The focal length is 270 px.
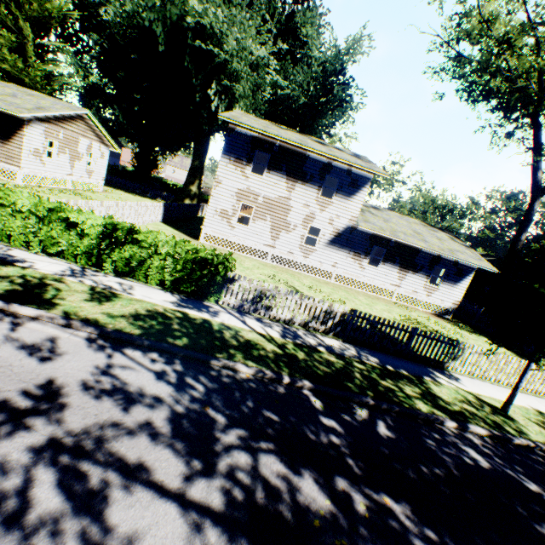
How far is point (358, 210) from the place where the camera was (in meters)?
19.2

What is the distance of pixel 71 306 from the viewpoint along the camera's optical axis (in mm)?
6629

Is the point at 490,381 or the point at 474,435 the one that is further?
the point at 490,381

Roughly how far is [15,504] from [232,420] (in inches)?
114

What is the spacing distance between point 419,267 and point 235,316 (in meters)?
16.7

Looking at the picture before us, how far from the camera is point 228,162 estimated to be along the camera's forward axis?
18203 mm

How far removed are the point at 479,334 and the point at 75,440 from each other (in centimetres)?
2348

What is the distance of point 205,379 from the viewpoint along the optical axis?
5.84 meters

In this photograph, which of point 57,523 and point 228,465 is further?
point 228,465

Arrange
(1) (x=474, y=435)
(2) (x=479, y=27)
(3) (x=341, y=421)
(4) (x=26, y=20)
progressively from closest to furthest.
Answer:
1. (3) (x=341, y=421)
2. (1) (x=474, y=435)
3. (4) (x=26, y=20)
4. (2) (x=479, y=27)

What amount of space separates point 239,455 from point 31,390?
11.3ft

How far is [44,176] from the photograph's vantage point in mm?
21109

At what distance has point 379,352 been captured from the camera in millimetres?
9992

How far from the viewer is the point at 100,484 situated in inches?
133

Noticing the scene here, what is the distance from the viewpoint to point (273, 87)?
112 ft

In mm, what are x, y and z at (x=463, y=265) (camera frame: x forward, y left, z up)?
(20406, -14316, 542)

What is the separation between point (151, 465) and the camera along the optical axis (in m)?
3.78

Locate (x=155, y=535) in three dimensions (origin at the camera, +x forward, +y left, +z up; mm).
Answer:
(3064, 1317, -2954)

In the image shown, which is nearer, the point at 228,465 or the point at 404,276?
the point at 228,465

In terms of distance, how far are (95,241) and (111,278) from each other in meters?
1.34

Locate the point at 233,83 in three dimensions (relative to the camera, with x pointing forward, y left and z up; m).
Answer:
(25.94, 3.69, 18.03)

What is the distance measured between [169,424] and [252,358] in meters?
2.79

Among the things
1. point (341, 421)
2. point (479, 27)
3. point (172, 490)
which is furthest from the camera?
point (479, 27)
